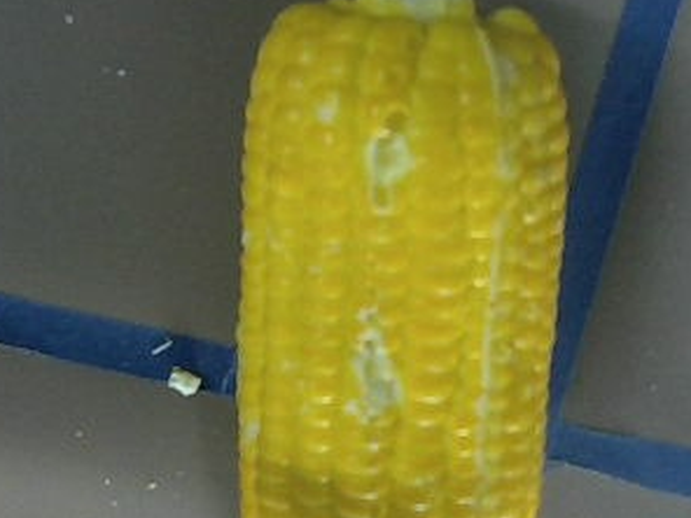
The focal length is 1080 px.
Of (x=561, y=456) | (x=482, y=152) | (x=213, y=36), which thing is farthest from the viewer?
(x=561, y=456)

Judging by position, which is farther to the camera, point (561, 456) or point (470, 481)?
point (561, 456)

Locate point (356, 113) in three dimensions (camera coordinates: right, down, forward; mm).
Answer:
(1, -21, 151)

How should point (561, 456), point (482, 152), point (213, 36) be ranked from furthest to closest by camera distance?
point (561, 456) → point (213, 36) → point (482, 152)

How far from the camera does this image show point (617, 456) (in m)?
0.215

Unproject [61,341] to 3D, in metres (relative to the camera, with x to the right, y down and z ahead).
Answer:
(-0.054, 0.015, 0.207)

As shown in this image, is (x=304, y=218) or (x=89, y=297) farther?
(x=89, y=297)

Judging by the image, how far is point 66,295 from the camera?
0.671 feet

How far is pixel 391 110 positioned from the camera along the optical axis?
15.0 cm

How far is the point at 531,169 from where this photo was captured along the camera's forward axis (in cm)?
15.7

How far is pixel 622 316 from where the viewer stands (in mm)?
209

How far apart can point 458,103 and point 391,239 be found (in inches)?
0.84

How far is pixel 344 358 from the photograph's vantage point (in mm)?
160

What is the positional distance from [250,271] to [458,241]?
34mm

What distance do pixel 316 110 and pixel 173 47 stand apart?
0.167 ft

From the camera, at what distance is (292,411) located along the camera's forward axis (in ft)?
0.545

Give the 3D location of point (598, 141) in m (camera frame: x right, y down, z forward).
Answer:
(0.047, -0.022, 0.200)

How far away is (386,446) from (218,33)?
0.263 ft

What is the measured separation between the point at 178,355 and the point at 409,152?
77 millimetres

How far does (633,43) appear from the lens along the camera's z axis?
0.642ft

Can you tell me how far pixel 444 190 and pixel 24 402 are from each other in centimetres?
10.1

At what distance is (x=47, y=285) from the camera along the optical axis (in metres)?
0.204
